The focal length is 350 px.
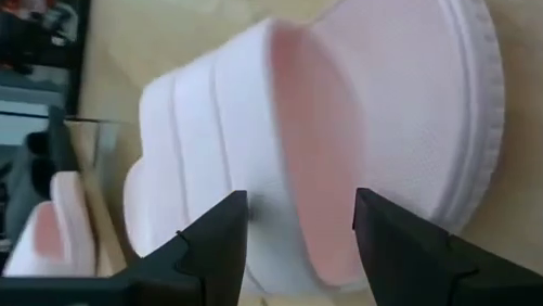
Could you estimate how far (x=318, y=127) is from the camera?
117 mm

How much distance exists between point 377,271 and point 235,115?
0.209 ft

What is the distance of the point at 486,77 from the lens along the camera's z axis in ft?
0.28

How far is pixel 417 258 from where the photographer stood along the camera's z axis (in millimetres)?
70

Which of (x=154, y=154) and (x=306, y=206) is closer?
(x=306, y=206)

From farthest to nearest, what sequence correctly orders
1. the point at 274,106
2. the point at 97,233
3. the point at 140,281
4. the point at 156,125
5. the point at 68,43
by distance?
the point at 68,43
the point at 97,233
the point at 156,125
the point at 274,106
the point at 140,281

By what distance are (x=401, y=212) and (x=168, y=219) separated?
0.09m

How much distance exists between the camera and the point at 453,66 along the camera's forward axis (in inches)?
3.45

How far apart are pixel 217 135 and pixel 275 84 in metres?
0.03

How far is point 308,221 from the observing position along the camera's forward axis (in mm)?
109

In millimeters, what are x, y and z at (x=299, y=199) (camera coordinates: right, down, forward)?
(9, 14, 109)

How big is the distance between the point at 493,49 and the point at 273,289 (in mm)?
94

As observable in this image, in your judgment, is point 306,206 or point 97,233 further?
point 97,233

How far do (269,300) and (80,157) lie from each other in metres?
0.32

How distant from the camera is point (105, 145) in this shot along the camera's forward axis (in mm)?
512

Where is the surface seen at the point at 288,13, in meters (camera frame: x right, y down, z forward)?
(0.009, -0.074, 0.183)

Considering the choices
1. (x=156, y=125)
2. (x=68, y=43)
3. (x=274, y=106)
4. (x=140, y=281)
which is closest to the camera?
(x=140, y=281)

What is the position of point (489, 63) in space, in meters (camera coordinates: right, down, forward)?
(0.054, -0.022, 0.086)

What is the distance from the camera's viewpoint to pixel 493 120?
0.09m

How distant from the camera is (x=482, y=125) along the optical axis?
8.6 cm

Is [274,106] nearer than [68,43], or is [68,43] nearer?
[274,106]

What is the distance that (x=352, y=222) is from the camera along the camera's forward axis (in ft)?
0.38
